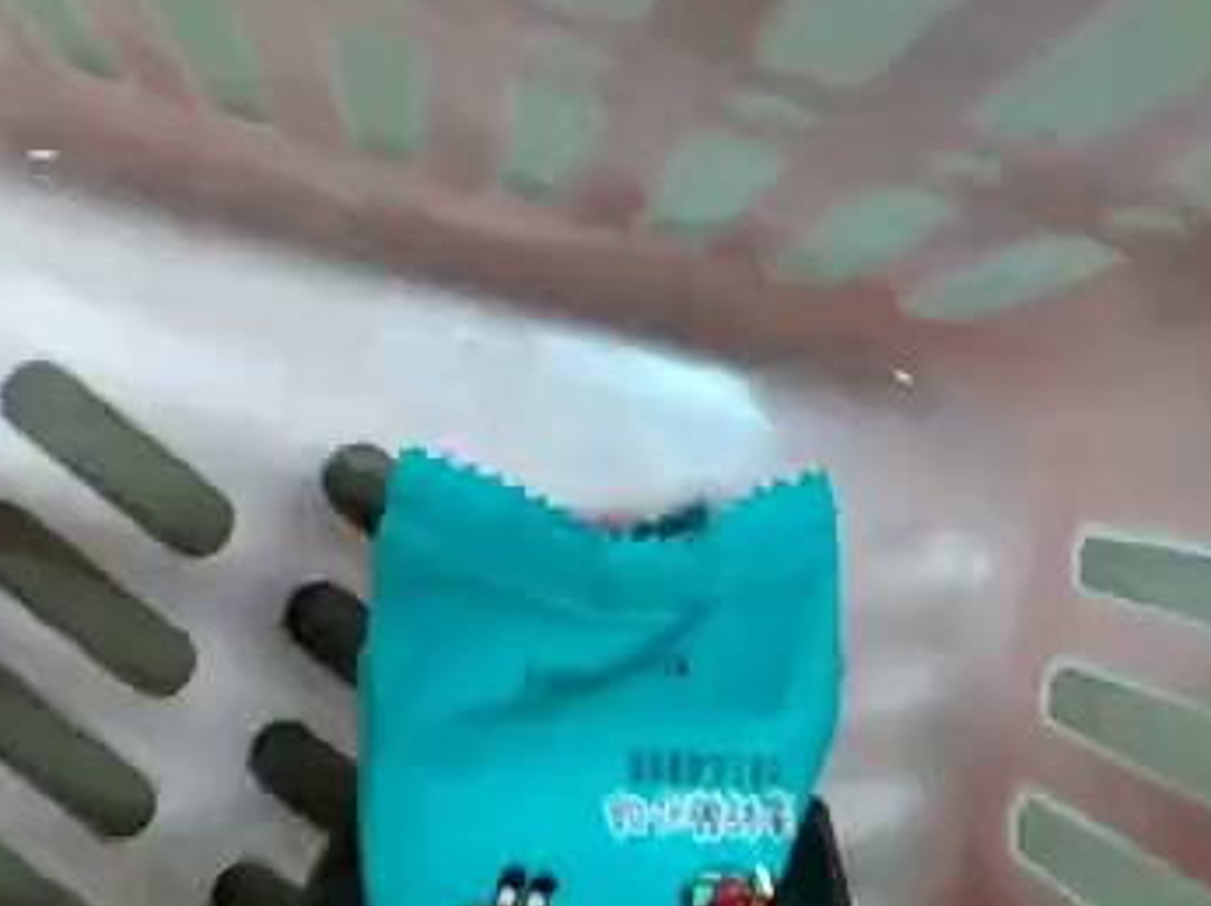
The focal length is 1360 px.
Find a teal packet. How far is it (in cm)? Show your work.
Pixel: (600, 704)
Endpoints: (362, 832), (789, 847)
Apparent span = √((789 − 362)² + (847 − 832)²) = 427 px
Real span ≈ 4.3 cm
Distance = focal length × real span / apparent span = 1360 × 4.3 / 427 = 13.7 cm
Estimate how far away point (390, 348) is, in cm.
17.5
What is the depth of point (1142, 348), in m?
0.142
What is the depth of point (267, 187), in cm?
16.8
